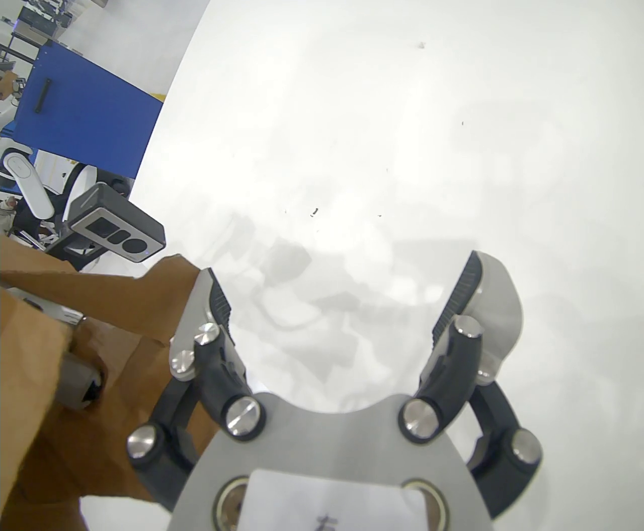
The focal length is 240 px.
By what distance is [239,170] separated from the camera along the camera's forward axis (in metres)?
0.346

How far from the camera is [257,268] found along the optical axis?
0.304m

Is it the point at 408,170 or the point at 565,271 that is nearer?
the point at 565,271

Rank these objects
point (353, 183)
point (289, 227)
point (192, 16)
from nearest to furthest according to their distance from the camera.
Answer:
1. point (353, 183)
2. point (289, 227)
3. point (192, 16)

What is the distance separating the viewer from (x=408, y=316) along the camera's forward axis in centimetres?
21.5

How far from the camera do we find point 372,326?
22.9 cm

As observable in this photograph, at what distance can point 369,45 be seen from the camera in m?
0.275

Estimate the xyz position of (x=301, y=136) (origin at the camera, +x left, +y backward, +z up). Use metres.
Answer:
(0.036, -0.302, 0.147)

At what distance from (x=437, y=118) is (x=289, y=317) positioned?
0.251 meters

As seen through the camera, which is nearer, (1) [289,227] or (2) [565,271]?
(2) [565,271]

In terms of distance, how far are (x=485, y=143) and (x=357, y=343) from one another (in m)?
0.211

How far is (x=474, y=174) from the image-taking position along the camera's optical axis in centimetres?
20.7

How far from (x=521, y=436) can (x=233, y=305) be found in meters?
0.308

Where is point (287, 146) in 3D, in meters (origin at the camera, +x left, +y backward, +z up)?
(0.056, -0.311, 0.139)

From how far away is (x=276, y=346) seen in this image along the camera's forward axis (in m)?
0.274

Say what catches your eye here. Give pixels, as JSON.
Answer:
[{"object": "carton", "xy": [101, 382]}]

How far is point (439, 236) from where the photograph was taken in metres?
0.213

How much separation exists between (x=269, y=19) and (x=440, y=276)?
0.470 metres
